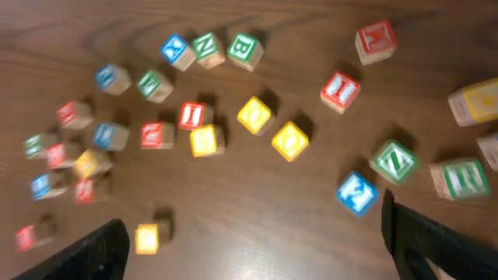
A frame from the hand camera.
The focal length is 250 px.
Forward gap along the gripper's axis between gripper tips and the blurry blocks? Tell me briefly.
Roughly 23.3cm ahead of the tips.
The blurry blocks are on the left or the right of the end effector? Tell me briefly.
Left.
